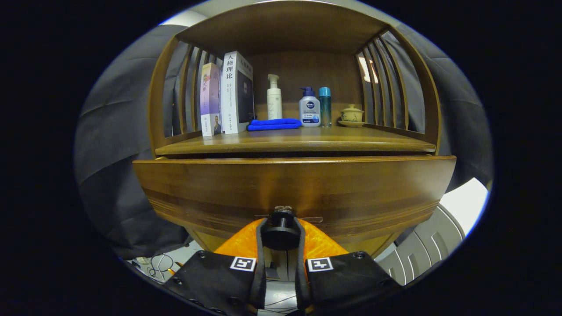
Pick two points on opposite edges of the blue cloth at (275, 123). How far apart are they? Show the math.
Physical span ~ 13.7 cm
Opposite edges: (247, 125), (301, 123)
Span in the image = sqrt((301 - 247)**2 + (125 - 123)**2) = 54 px
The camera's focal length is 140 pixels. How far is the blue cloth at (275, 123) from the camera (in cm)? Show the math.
Distance from the camera = focal length * physical span / span in the image = 140 * 13.7 / 54 = 35.5 cm
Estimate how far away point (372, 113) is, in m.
0.41
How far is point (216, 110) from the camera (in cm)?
32.3
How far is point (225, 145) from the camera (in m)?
0.19
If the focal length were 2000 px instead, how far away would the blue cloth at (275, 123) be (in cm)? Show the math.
Distance from the camera = focal length * physical span / span in the image = 2000 * 13.7 / 54 = 507.4 cm
